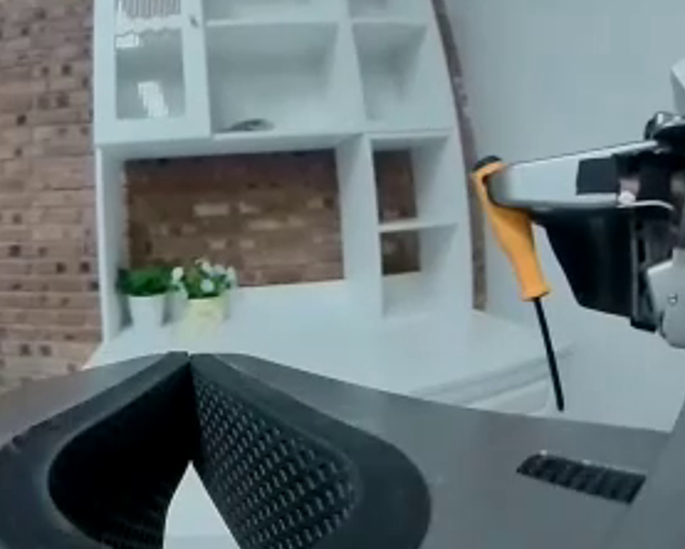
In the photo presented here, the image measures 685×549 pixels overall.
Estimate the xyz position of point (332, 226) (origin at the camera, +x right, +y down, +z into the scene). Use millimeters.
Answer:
(-30, -162, 1318)

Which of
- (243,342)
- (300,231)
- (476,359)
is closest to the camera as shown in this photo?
(476,359)

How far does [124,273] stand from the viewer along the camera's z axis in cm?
92.9

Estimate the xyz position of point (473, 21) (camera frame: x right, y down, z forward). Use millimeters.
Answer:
(571, -895, 1293)

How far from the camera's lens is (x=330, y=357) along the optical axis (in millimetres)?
829

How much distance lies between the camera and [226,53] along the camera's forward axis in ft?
3.220

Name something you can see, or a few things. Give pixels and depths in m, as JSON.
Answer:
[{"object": "screwdriver", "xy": [513, 253], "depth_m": 0.271}]

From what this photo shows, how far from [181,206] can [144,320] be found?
397mm

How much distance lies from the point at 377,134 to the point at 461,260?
1.444 ft

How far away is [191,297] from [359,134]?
63.9 centimetres

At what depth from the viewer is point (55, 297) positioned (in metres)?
1.007

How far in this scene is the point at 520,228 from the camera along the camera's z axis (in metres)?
0.266

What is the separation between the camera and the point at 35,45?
2.689 ft

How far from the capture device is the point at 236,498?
0.322ft

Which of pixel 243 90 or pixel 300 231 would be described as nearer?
pixel 243 90

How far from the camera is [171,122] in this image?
784 millimetres

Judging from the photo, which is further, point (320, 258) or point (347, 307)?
point (320, 258)

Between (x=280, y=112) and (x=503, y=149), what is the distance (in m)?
0.817
